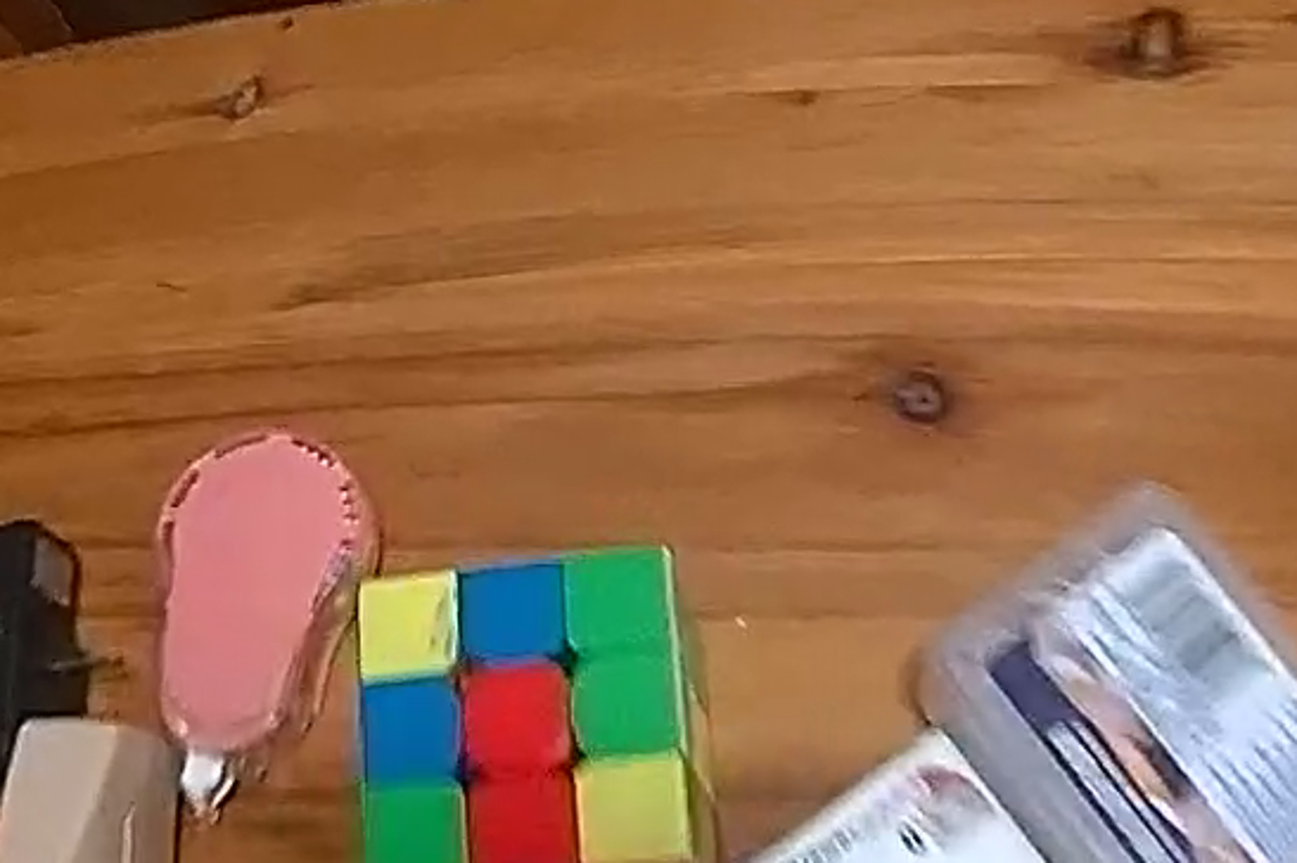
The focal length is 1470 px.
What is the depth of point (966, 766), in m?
0.253
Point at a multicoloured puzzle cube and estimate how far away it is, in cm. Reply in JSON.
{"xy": [529, 693], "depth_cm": 22.9}
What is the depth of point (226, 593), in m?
0.281
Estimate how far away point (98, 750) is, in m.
0.255
